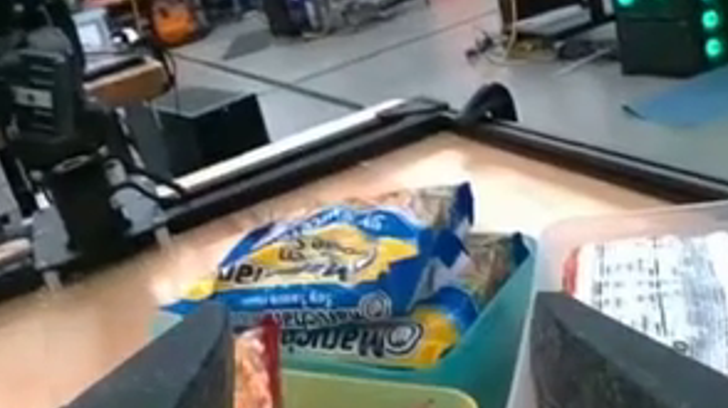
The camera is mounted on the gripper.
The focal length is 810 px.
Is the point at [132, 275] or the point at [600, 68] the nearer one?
the point at [132, 275]
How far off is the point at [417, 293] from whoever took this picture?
14.6 inches
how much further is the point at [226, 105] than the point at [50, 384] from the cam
58.4 inches
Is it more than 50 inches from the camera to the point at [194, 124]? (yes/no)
yes
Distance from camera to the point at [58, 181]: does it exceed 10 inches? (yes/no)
yes
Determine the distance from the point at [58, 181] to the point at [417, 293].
17.0 inches
